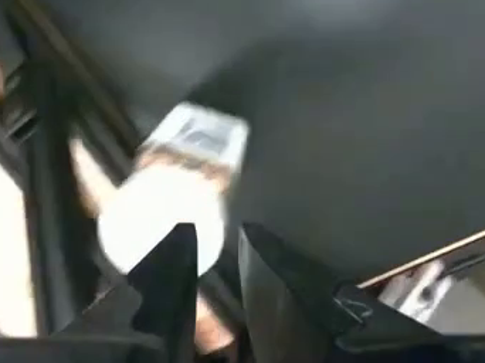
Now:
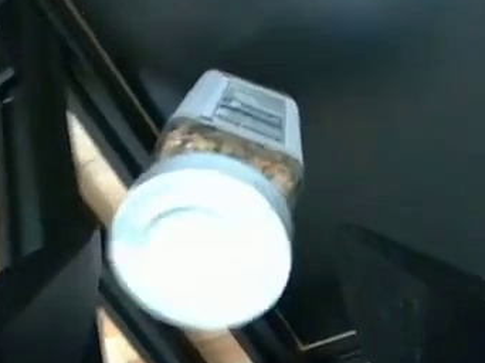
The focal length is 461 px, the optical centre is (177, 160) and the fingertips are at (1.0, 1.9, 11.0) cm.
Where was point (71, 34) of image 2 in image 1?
[75, 78]
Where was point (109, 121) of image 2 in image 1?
[101, 140]
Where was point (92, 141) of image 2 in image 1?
[88, 158]
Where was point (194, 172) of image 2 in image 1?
[157, 180]
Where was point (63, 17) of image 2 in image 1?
[67, 65]
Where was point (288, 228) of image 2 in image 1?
[224, 216]
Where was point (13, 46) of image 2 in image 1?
[32, 94]
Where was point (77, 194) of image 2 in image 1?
[75, 199]
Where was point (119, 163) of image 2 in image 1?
[108, 173]
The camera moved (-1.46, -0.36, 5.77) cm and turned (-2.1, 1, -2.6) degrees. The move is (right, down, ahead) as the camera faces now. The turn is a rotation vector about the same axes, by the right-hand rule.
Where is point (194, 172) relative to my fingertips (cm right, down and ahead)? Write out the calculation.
In image 1: (157, 180)
Lens distortion: small
Corrected for the turn = (157, 180) rotated by (2.1, -1, 2.6) degrees = (148, 162)
Parallax in x = 148 - 194 = -46 px
Pixels from centre = 148 - 177 = -29 px
Depth = (focal length · move right - pixels from centre · move ahead) / parallax = (461 · (-1.46) - (-29) · 5.77) / (-46) = (-673.06 - (-167.33)) / (-46) = -505.73 / (-46) = 11.0 cm
Right of the camera = (x - centre x) · depth / focal length = (194 - 177) · 11.0 / 461 = 0.4 cm
Down from the camera = (y - centre y) · depth / focal length = (172 - 160) · 11.0 / 461 = 0.3 cm
Offset = (right, down, depth) - fingertips = (0.4, 0.3, 11.0) - (1.0, 1.9, 11.0) = (-0.6, -1.6, 0.0) cm
Would closing now pinch that exact spot? maybe
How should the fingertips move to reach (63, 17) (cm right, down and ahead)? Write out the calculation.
In image 1: (67, 65)
Lens distortion: small
Corrected for the turn = (67, 65) rotated by (2.1, -1, 2.6) degrees = (62, 42)
Parallax in y = 42 - 17 = 25 px
Pixels from centre = 42 - 160 = -118 px
Depth = (focal length · move down - pixels from centre · move ahead) / parallax = (461 · (-0.36) - (-118) · 5.77) / 25 = (-165.96 - (-680.86)) / 25 = 514.9 / 25 = 20.6 cm
Right of the camera = (x - centre x) · depth / focal length = (63 - 177) · 20.6 / 461 = -5.1 cm
Down from the camera = (y - centre y) · depth / focal length = (17 - 160) · 20.6 / 461 = -6.4 cm
Offset = (right, down, depth) - fingertips = (-5.1, -6.4, 20.6) - (1.0, 1.9, 11.0) = (-6.1, -8.3, 9.6) cm
Would closing now pinch that exact spot? no
